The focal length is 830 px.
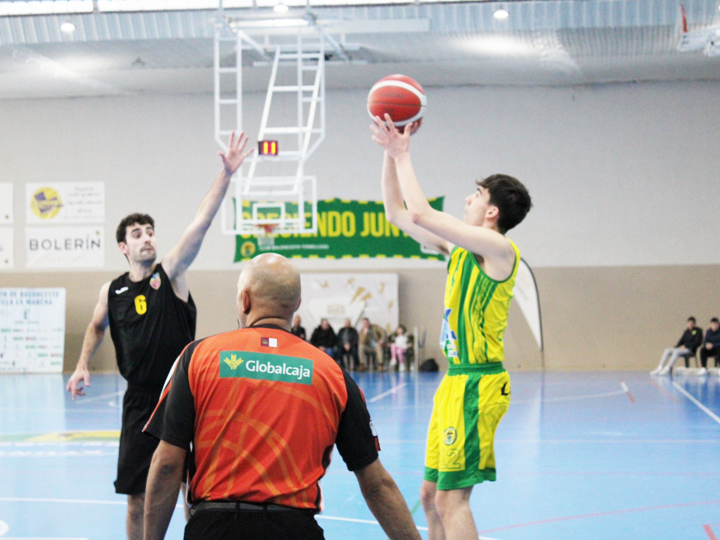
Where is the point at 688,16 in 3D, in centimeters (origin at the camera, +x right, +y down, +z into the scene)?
(562, -434, 1411)

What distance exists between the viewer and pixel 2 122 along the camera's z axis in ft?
73.1

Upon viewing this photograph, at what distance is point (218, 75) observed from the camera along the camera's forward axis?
1502 cm

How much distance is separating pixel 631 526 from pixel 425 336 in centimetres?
1574

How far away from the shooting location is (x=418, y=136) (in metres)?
21.0

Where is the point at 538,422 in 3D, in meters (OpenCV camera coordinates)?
(2.33, 1.98, 10.76)

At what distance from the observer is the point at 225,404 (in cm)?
235

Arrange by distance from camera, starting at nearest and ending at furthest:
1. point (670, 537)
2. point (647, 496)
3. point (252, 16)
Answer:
point (670, 537) < point (647, 496) < point (252, 16)

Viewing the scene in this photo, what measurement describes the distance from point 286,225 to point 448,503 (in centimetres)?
1693

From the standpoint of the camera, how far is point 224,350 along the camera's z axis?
236 cm

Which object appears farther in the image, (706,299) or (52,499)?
(706,299)

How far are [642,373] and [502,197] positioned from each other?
1720 cm

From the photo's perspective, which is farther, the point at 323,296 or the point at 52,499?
the point at 323,296

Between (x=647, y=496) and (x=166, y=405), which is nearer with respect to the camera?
(x=166, y=405)

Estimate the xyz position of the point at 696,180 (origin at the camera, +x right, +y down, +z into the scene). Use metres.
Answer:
(8.33, -2.21, 20.39)

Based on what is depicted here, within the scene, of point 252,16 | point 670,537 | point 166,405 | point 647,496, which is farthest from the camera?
point 252,16

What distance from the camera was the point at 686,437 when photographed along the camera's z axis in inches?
363

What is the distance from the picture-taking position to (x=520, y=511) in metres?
5.89

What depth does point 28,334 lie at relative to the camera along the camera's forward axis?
20.7 m

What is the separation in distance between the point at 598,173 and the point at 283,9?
403 inches

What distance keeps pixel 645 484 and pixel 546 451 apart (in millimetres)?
1762

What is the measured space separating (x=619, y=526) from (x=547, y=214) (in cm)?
1591

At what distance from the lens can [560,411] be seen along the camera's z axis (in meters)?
11.9
